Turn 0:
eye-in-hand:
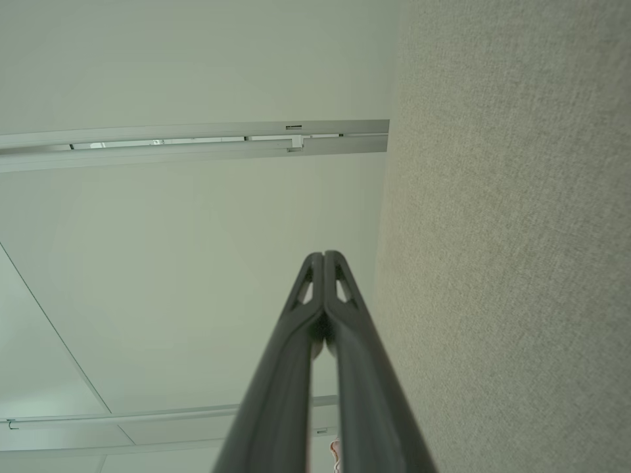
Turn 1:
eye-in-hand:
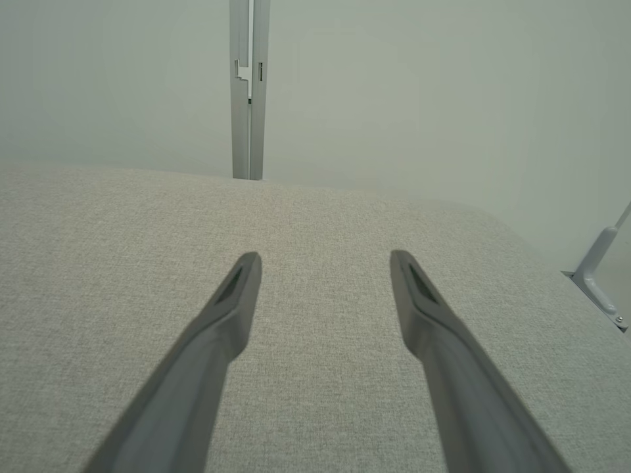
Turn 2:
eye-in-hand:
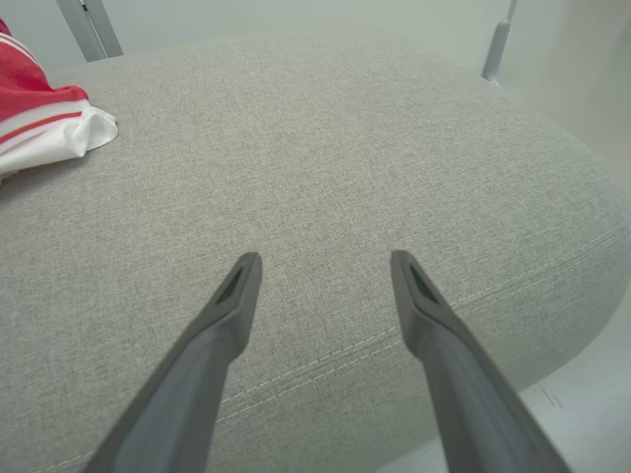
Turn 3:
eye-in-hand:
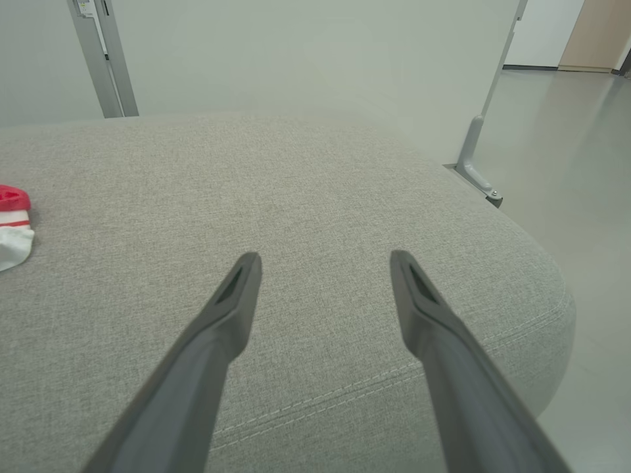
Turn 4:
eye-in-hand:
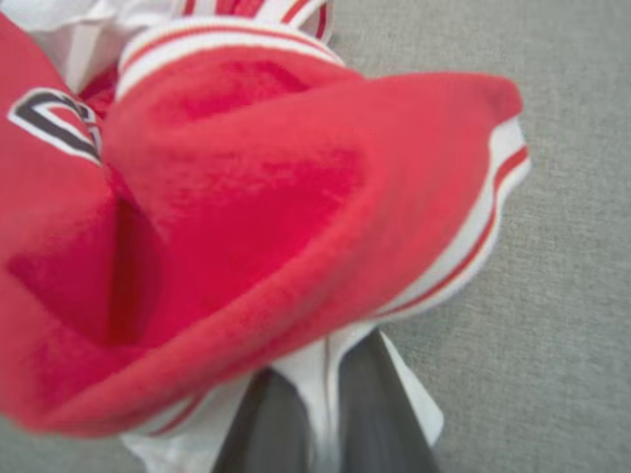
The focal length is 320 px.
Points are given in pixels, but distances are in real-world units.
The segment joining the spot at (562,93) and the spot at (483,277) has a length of 9.2 cm.
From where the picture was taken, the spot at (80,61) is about 13.1 cm away.
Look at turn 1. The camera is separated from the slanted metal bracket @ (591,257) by 94.4 cm.
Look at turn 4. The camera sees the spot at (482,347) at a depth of 10.0 cm.
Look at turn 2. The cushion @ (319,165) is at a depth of 23.1 cm.
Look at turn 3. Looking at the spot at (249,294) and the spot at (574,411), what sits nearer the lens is the spot at (249,294).
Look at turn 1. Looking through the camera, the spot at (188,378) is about 6.7 cm away.
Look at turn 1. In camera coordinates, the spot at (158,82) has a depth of 61.5 cm.
